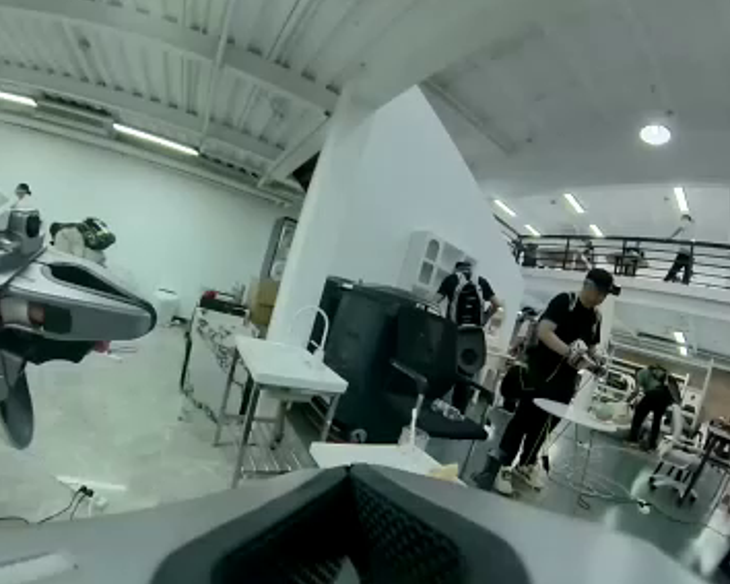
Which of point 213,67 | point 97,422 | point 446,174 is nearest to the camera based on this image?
point 97,422

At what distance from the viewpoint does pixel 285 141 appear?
384.8cm

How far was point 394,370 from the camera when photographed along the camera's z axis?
5.972ft

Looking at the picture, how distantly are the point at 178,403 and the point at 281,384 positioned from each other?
159.1 centimetres

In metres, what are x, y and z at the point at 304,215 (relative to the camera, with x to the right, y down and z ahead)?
(-0.460, -0.586, 2.325)

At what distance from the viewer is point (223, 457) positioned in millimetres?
1841

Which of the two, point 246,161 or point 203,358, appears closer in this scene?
point 203,358

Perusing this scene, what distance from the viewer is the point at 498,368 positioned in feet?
14.587

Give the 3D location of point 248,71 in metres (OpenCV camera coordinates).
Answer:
(-0.941, -1.851, 2.219)

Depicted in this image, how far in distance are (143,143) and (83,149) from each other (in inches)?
39.20

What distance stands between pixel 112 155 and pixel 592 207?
33.890ft

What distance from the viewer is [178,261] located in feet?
15.395

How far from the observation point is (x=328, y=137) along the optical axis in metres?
2.349

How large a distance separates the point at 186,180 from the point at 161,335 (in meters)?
2.550

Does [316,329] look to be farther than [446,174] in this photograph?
No

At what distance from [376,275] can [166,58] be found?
313.3 centimetres

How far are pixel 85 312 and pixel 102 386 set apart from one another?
2.919m

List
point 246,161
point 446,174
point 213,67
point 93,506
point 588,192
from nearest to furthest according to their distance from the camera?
1. point 93,506
2. point 213,67
3. point 446,174
4. point 246,161
5. point 588,192

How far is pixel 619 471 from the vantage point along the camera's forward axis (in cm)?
251.2

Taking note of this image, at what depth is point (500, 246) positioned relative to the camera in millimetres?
4590

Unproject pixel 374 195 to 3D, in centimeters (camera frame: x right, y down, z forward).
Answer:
(10.1, -102.7, 324.2)

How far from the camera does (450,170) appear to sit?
3.866 metres

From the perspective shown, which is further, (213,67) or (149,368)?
(149,368)
